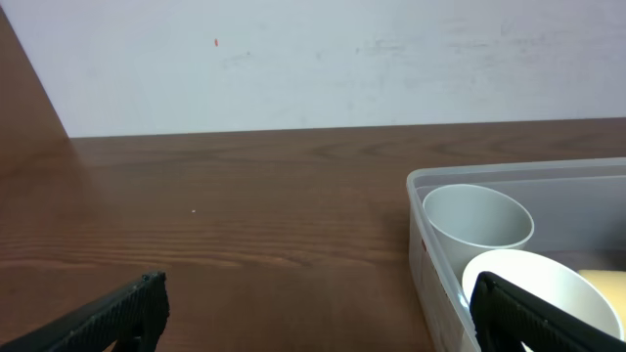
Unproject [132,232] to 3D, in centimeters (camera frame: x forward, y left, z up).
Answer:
(38.2, 22.4, -6.8)

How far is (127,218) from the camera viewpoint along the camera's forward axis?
40.5cm

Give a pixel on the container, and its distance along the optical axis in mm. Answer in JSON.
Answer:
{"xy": [423, 244], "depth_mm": 217}

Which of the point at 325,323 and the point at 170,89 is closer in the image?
the point at 325,323

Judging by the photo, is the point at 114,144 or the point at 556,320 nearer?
the point at 556,320

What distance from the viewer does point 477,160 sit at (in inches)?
18.71

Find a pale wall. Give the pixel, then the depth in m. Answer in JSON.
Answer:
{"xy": [313, 59], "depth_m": 0.529}

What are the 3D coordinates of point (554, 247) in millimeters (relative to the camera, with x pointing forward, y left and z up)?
(321, -241, -73)

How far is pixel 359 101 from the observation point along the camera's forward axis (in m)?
0.563

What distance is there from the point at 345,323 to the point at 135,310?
220 mm

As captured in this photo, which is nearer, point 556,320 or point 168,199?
point 556,320

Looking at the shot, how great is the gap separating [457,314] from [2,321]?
38.2cm

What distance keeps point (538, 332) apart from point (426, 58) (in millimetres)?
527

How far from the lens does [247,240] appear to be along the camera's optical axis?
1.178 feet

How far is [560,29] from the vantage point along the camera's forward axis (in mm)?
498

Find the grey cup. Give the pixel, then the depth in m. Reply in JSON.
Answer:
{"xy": [476, 220], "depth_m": 0.277}

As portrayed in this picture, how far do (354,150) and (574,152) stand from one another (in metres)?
0.335

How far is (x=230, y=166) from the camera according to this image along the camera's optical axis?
504mm

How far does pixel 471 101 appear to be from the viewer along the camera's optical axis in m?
0.559

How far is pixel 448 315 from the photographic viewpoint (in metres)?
0.180
